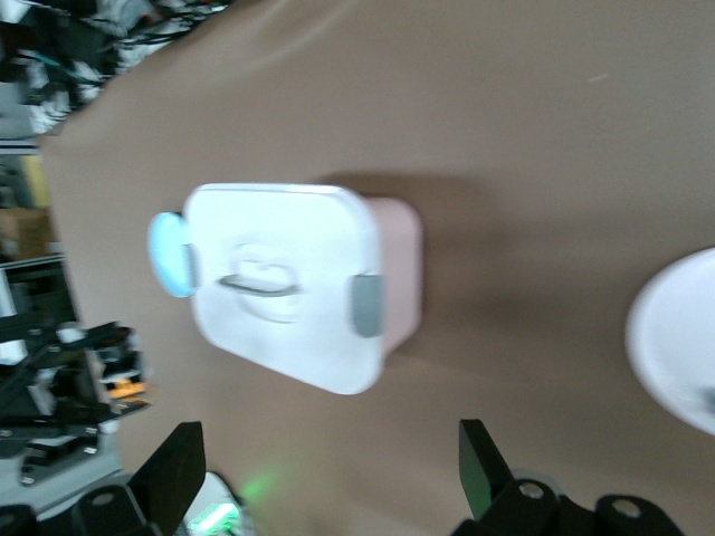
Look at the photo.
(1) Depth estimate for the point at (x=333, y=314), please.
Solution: about 0.470 meters
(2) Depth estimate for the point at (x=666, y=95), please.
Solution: about 0.381 meters
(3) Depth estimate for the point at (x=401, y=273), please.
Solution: about 0.510 meters
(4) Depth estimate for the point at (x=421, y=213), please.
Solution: about 0.555 meters
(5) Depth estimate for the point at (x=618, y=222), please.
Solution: about 0.424 meters
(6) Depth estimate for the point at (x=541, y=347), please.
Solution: about 0.498 meters
